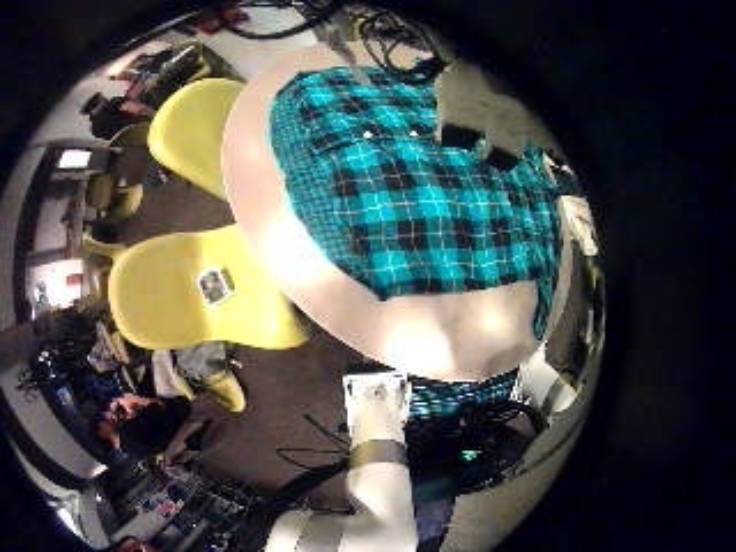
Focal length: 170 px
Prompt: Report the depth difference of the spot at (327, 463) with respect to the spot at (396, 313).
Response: How much farther the spot at (327, 463) is than the spot at (396, 313) from the camera: 1.090 metres.

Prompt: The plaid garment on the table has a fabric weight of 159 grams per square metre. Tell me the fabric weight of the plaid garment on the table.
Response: The plaid garment's fabric weight is 159 grams per square metre.

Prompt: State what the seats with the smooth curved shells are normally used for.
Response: Sitting on

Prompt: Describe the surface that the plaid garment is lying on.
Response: A pale round tabletop

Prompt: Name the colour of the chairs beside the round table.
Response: Yellow

